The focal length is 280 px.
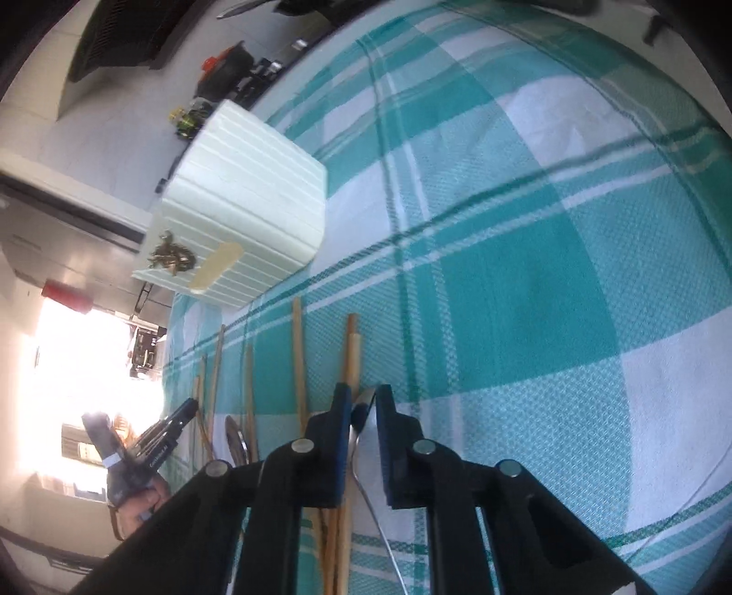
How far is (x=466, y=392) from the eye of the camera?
11.3 centimetres

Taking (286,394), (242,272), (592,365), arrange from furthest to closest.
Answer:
(242,272) > (286,394) > (592,365)

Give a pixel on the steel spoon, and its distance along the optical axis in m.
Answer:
[362,408], 0.139 m

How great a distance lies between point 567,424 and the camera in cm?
8.0

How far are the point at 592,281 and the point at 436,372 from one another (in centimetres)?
8.2

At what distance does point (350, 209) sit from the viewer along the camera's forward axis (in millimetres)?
199

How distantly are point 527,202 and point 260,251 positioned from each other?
0.571 feet

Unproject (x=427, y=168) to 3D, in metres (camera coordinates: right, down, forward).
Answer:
(0.042, -0.096, 0.160)

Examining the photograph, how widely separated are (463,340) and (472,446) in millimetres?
47

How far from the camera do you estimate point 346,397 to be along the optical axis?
0.366 feet

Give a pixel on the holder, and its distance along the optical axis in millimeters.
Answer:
(242, 220), 165 millimeters

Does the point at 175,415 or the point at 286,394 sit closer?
the point at 286,394

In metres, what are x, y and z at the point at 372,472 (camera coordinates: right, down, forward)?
(0.006, 0.080, 0.130)

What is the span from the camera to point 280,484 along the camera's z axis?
61 millimetres

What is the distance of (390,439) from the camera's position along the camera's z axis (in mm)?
84

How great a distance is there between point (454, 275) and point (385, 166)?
111 millimetres

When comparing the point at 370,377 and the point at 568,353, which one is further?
the point at 370,377

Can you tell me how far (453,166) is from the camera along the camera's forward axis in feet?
0.48

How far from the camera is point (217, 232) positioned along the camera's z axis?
0.545ft
